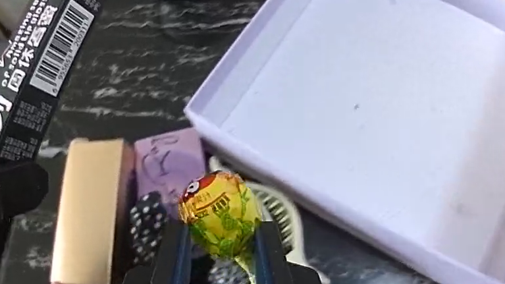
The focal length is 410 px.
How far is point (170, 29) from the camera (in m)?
0.357
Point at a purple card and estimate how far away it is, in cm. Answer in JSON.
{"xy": [168, 154], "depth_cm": 28.3}
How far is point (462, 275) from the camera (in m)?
0.183
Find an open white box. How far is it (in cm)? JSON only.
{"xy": [363, 105], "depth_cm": 28.3}
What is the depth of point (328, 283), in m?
0.239
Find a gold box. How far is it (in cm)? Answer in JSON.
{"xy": [89, 210], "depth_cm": 25.3}
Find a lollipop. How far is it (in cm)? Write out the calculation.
Location: (221, 220)
Edges: (210, 255), (257, 198)
Size in the image = sqrt((257 - 210)^2 + (255 - 198)^2) = 74 px
Actual size ≈ 2.2 cm
Distance from the camera = focal length * actual size / size in the image = 410 * 2.2 / 74 = 12.2 cm
